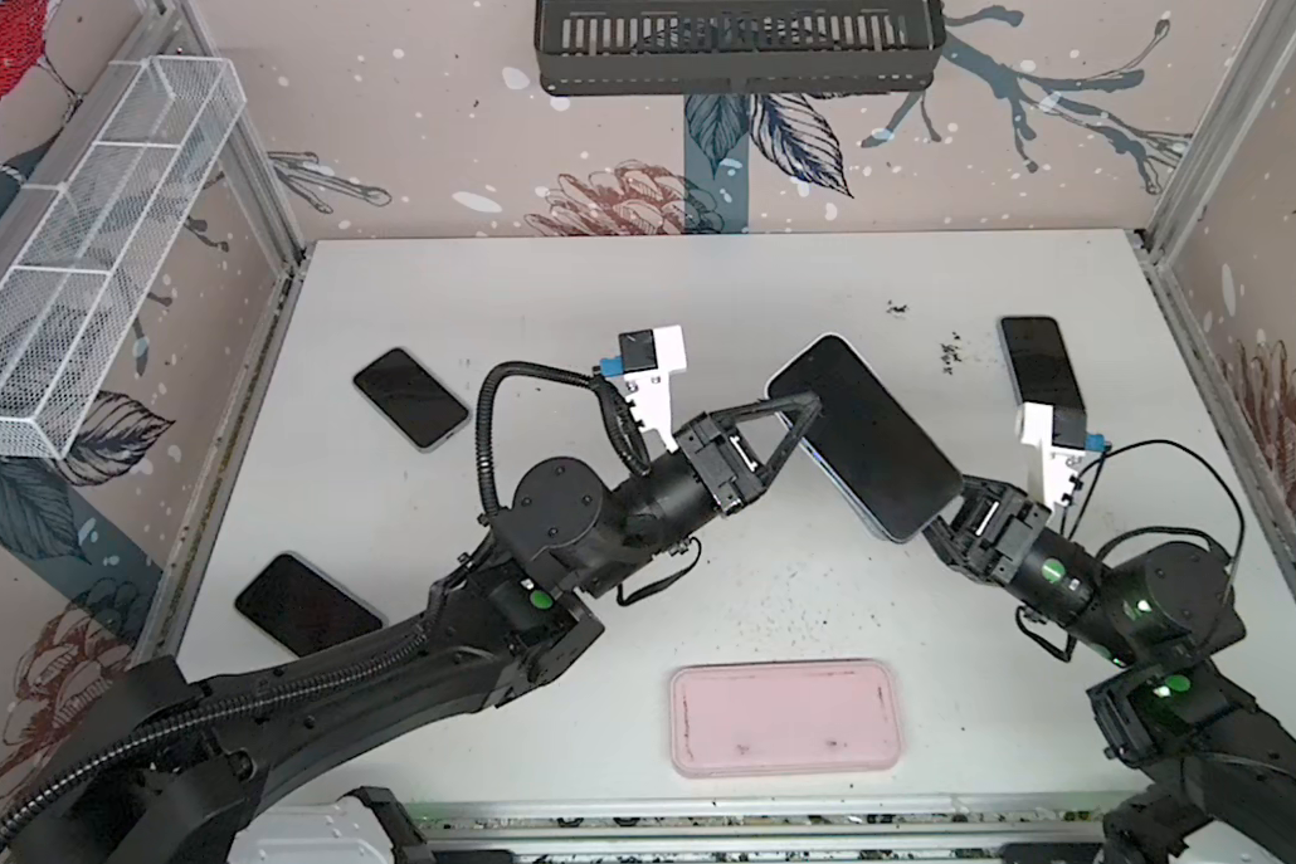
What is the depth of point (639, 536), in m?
0.621
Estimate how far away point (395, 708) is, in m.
0.513
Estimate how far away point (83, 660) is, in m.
0.860
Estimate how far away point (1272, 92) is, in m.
1.066
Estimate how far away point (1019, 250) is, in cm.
125.9
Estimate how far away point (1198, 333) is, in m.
1.211
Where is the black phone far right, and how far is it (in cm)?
(1041, 367), 111.1 cm
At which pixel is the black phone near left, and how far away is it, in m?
(298, 594), 0.930 m
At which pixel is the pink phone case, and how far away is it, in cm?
(759, 716), 81.8 cm
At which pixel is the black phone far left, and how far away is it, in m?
(405, 390), 1.094 m
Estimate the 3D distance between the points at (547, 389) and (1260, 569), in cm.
77.8
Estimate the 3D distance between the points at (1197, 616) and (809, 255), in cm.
75.4
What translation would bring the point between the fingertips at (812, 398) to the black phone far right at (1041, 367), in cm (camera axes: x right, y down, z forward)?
34.5, 0.1, 45.6
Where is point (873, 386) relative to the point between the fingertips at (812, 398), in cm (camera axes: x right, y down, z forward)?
4.5, -0.8, 0.3
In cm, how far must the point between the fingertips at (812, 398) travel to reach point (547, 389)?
19.0
